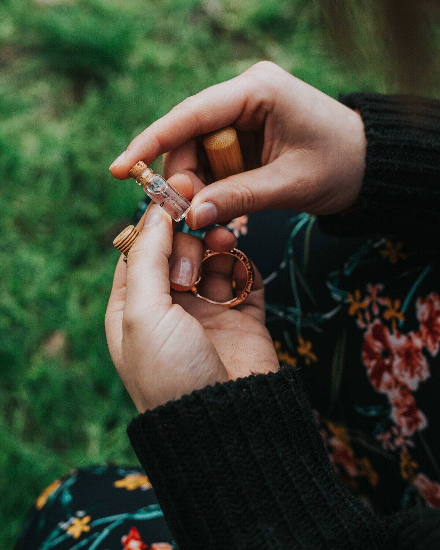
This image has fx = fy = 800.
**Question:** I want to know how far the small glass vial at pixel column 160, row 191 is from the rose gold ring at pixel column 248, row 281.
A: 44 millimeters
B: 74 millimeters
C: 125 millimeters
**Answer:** B

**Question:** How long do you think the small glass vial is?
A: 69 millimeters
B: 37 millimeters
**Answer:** B

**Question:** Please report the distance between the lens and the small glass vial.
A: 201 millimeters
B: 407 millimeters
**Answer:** B

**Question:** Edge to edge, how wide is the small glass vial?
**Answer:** 12 millimeters

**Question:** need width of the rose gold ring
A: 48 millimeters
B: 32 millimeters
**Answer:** B

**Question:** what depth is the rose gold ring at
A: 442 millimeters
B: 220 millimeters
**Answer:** A

